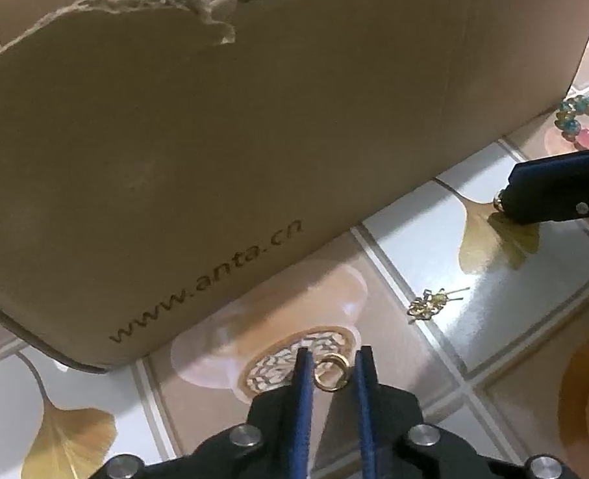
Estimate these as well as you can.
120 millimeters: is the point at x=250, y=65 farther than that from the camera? nope
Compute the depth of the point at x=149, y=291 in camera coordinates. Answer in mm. Along the camera's viewing axis, the point at x=149, y=291 is 113 millimeters out.
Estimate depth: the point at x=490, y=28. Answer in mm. In camera coordinates, the point at x=490, y=28 has a depth of 112 millimeters.
